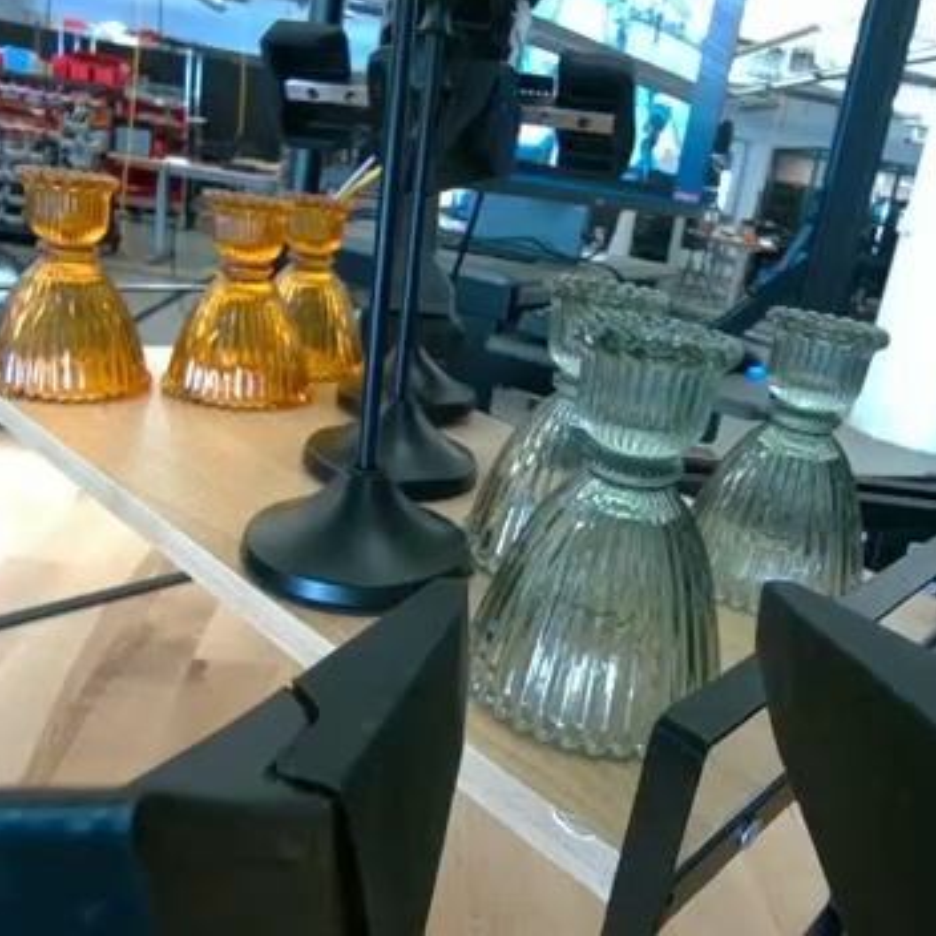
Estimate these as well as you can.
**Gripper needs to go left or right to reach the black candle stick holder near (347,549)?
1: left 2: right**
1

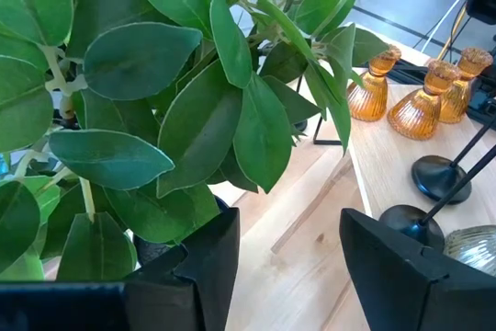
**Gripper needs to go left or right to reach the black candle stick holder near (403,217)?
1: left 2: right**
2

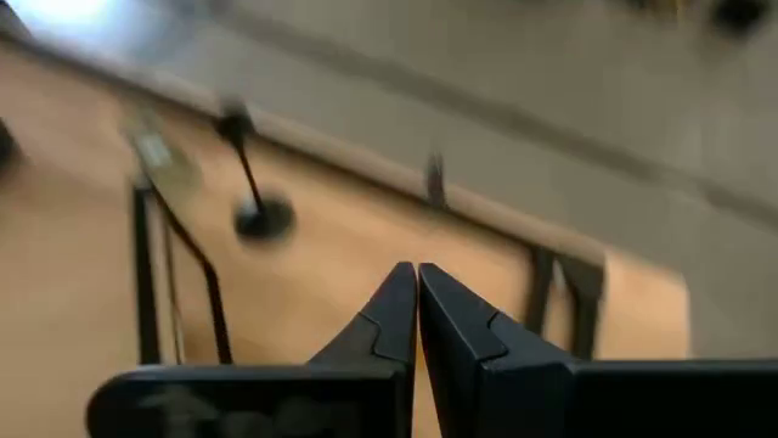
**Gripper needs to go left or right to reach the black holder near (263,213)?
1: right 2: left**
2

